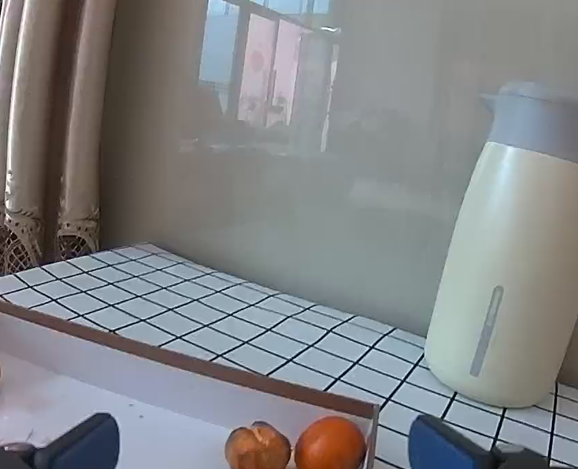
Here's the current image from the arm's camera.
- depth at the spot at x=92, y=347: 33.8 centimeters
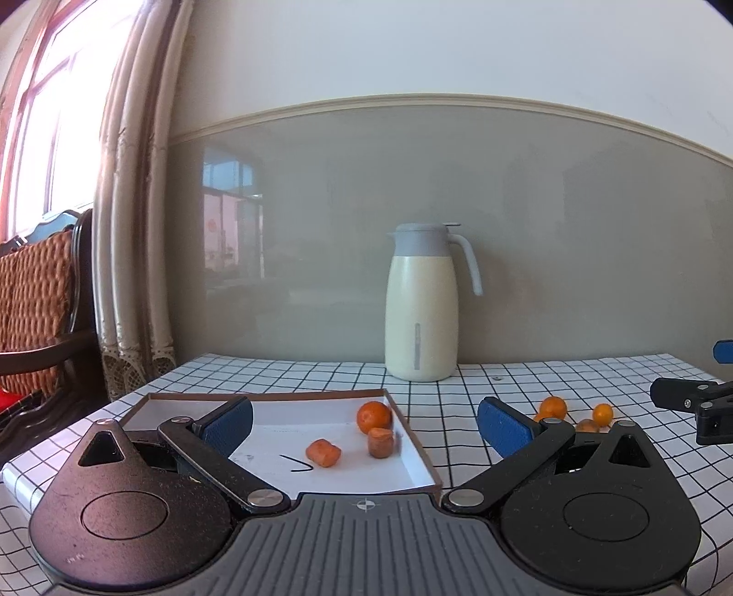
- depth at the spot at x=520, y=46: 57.0 centimeters
